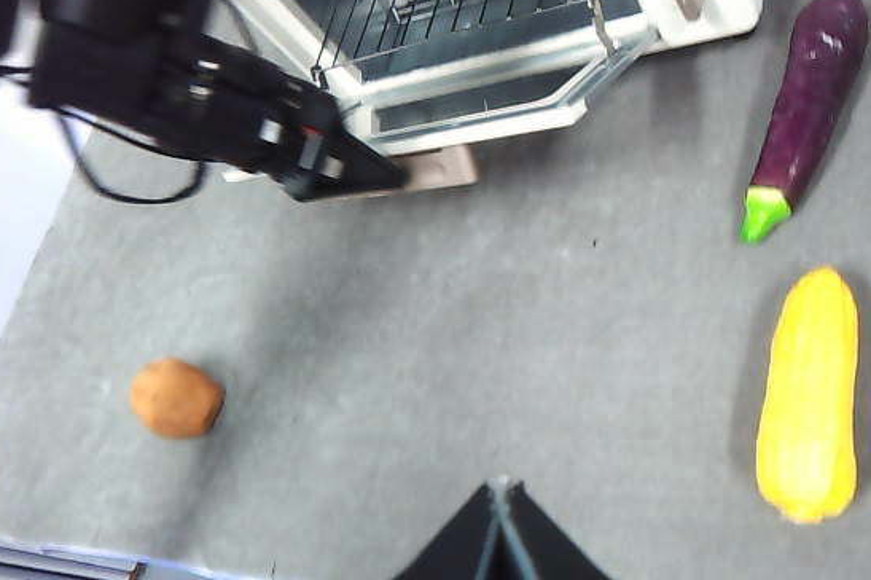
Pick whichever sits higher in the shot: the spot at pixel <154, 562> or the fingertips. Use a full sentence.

The fingertips are higher in the shot.

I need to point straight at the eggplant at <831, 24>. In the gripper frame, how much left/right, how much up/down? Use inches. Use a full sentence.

To line the gripper up with the eggplant at <831, 24> in its own frame, it should move 7.6 inches right and 4.1 inches up.

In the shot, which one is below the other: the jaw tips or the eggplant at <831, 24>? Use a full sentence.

In the shot, the jaw tips are below the eggplant at <831, 24>.

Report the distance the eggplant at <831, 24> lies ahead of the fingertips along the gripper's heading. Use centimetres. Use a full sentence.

The eggplant at <831, 24> lies ahead of the gripper tips, along the gripper axis, by 35.2 centimetres.

